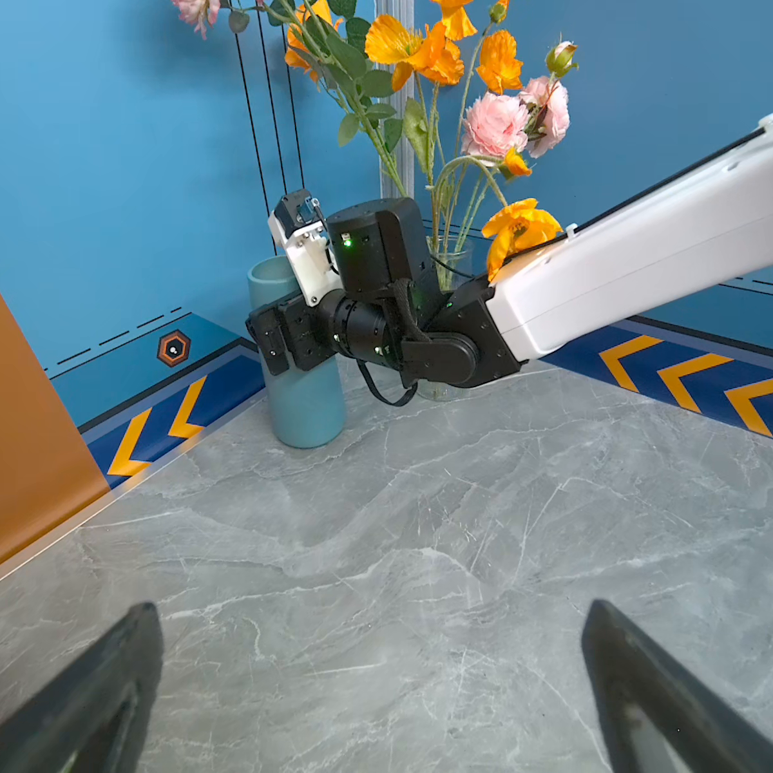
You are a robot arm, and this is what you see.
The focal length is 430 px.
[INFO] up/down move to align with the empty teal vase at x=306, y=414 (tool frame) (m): down 0.177
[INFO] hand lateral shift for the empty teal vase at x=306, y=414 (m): left 0.074
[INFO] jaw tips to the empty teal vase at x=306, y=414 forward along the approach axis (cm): 38.0
